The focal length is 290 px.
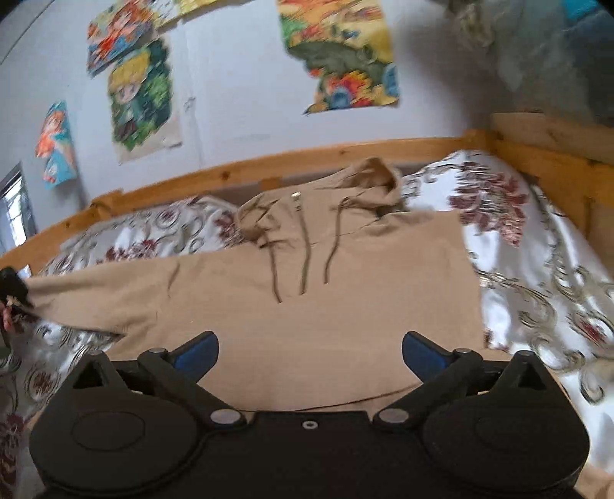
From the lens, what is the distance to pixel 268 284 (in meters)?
0.429

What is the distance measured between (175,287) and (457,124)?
74.8cm

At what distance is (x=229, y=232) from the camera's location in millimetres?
632

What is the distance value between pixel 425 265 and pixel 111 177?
0.953m

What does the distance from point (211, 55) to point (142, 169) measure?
15.76 inches

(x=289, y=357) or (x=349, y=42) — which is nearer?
(x=289, y=357)

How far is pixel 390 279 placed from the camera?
354 millimetres

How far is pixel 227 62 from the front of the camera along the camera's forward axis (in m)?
0.595

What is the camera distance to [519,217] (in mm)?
372

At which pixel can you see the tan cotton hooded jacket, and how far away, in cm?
(307, 307), 35.7 cm

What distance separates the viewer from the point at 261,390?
0.269 meters

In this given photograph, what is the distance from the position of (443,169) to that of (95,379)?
0.583 meters

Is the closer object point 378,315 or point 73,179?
point 378,315

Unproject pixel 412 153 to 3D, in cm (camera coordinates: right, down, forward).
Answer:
(23.4, -25.5, 59.4)

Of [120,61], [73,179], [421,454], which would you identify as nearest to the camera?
[421,454]

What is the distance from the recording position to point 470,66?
524 millimetres

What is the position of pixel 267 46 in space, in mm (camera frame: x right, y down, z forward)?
(-111, -556, 569)

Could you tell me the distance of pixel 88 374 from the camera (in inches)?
2.55
